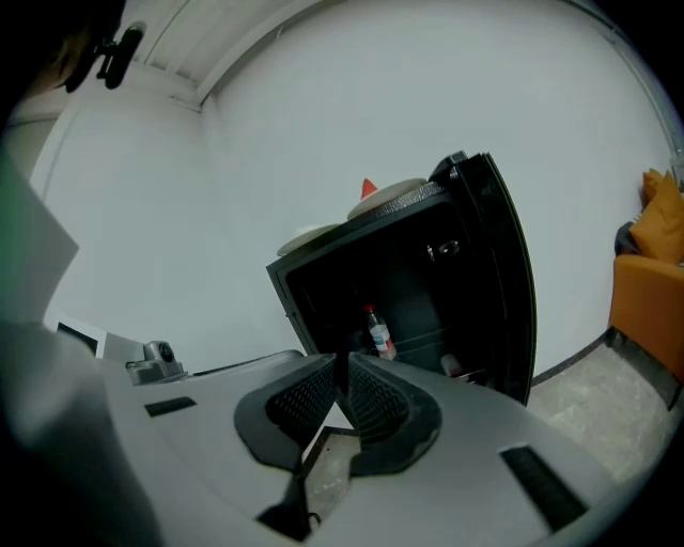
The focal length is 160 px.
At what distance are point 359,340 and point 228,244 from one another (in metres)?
0.83

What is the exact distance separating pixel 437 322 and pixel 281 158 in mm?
932

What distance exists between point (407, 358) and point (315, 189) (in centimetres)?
75.6

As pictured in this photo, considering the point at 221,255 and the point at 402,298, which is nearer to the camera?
the point at 402,298

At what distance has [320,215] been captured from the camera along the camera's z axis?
61.2cm

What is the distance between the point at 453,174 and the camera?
16.6cm

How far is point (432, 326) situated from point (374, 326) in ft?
0.68

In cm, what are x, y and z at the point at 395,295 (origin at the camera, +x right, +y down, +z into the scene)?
(18.2, 7.3, 53.9)

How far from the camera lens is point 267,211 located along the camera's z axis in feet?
2.23

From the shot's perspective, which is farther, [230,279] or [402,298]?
[230,279]

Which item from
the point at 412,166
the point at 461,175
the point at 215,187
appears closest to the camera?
the point at 461,175

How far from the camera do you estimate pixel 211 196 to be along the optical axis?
0.75 m

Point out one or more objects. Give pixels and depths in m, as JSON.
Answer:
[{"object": "bottle", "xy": [376, 333], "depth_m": 0.530}]

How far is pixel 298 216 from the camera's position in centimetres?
63.8

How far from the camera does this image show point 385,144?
486 mm

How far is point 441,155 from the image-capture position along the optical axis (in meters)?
0.43

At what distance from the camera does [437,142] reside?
0.42 m

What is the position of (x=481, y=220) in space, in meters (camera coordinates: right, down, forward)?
(0.165, -0.064, 0.153)
